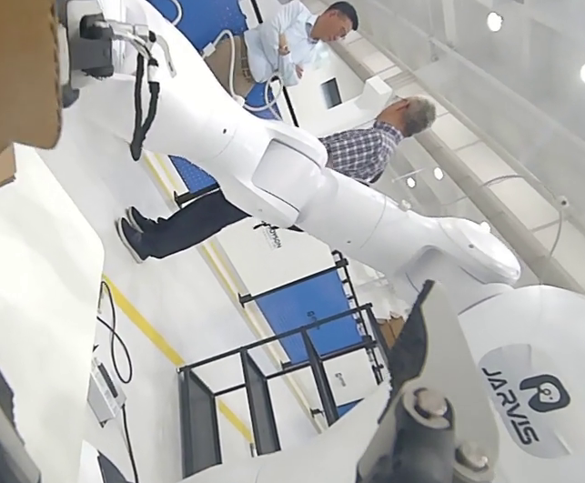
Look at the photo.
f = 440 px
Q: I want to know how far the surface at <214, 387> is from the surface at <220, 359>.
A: 0.6 feet
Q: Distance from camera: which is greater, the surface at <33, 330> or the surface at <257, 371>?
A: The surface at <257, 371>
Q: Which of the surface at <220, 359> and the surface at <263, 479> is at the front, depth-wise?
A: The surface at <263, 479>
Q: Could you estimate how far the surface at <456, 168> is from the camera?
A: 17.2 feet
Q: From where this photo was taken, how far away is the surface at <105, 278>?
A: 6.4 feet
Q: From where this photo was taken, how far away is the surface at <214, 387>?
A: 8.5 feet
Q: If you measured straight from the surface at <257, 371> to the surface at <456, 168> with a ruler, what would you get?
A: 12.7 feet
